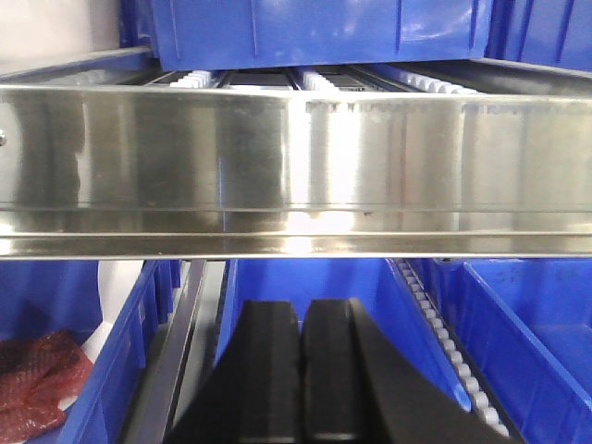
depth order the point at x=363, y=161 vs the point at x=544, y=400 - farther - The point at x=544, y=400.
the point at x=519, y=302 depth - 91.1 cm.
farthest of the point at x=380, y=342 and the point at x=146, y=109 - The point at x=146, y=109.
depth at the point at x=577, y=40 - 65.1 cm.
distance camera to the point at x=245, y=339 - 9.6 cm.
